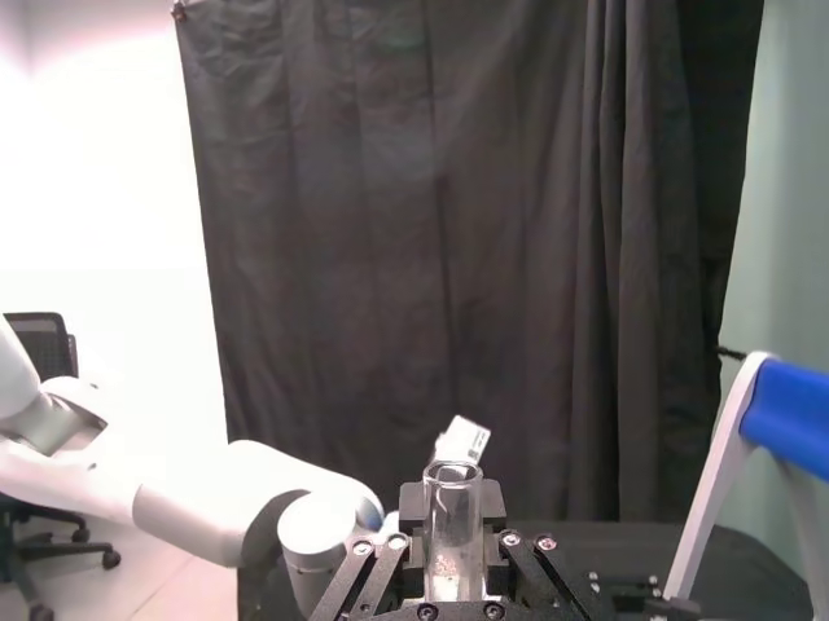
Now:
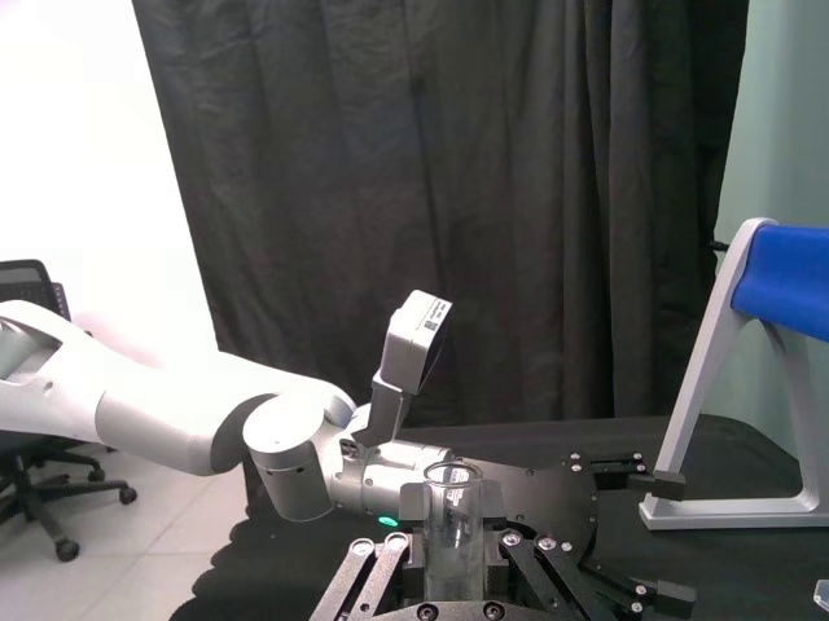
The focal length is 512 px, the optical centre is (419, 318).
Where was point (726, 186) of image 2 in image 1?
[728, 292]
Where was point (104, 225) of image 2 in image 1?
[124, 283]
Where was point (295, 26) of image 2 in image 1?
[332, 122]
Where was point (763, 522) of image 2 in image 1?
out of view
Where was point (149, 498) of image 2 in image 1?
[133, 564]
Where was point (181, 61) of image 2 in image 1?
[223, 145]
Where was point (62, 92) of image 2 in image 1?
[104, 158]
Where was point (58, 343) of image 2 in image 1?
[103, 424]
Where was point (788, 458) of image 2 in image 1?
[797, 580]
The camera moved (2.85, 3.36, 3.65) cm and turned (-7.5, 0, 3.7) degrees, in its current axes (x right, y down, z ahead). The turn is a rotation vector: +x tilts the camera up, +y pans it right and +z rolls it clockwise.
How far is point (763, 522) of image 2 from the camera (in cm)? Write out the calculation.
In image 1: out of view, so can't triangulate
Depth ≈ 45.2 cm
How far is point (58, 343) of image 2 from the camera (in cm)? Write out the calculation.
In image 1: (103, 424)
Lens distortion: small
Without the rotation = (103, 424) rotated by (7.5, 0, -3.7) degrees = (115, 375)
Parallax in x = 115 − 58 = 57 px
Pixels from centre = 115 − 419 = -304 px
Depth = (focal length × move right − pixels from centre × move ahead) ÷ parallax = (512 × 2.85 − (-304) × 3.65) ÷ 57 = (1459.2 − (-1109.6)) ÷ 57 = 2568.8 ÷ 57 = 45.1 cm
